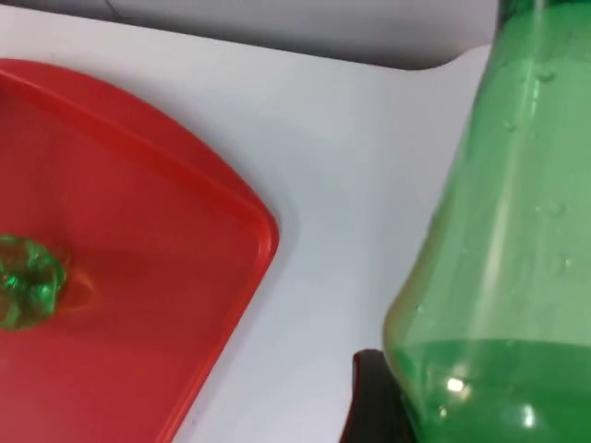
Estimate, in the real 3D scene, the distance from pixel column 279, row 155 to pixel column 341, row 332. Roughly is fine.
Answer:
0.12 m
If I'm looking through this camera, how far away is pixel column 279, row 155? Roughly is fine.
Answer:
0.38 m
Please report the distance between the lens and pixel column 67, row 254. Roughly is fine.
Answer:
0.38 m
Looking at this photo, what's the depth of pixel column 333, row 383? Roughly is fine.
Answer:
0.36 m
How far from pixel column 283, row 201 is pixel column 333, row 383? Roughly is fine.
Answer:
0.12 m
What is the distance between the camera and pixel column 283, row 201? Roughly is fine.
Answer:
0.37 m
